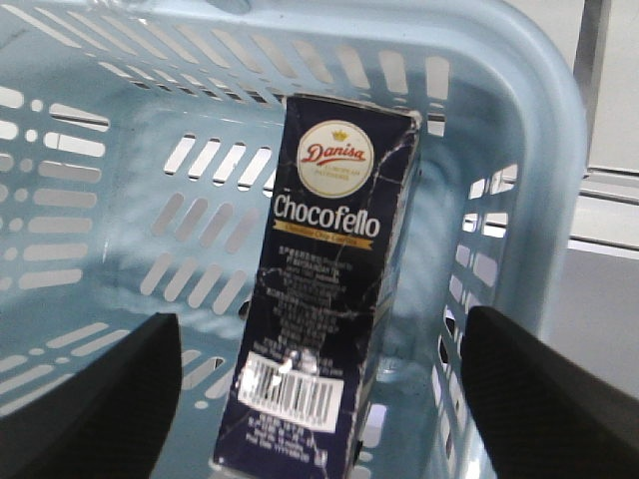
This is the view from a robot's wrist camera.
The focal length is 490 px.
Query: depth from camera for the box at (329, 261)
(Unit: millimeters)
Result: 142 millimeters or so.
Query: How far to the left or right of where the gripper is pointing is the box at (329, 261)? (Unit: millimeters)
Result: Looks like 3 millimeters right.
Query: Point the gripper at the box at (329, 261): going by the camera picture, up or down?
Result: Up, as the camera sees it.
